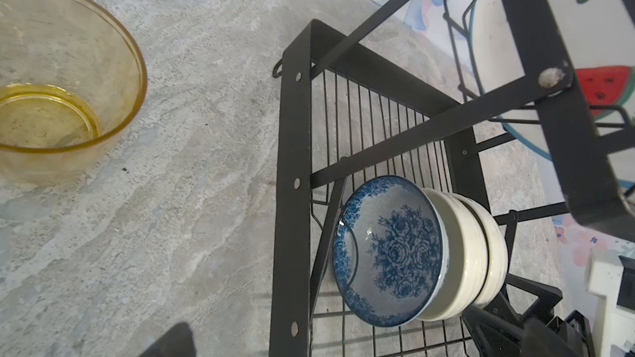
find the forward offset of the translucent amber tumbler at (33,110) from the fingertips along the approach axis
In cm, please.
14.3 centimeters
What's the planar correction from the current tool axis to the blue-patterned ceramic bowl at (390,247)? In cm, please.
right by 3.4 centimeters, down by 13.7 centimeters
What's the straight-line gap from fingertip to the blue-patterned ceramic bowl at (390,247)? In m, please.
0.235 meters
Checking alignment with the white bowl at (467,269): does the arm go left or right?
right
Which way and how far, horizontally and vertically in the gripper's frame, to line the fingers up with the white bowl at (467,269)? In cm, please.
right by 9.5 centimeters, down by 12.5 centimeters
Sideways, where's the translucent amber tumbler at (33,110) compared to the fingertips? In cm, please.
left by 20.7 centimeters
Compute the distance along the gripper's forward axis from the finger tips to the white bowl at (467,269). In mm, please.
147 millimeters
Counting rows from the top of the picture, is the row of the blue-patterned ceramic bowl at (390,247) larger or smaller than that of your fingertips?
smaller
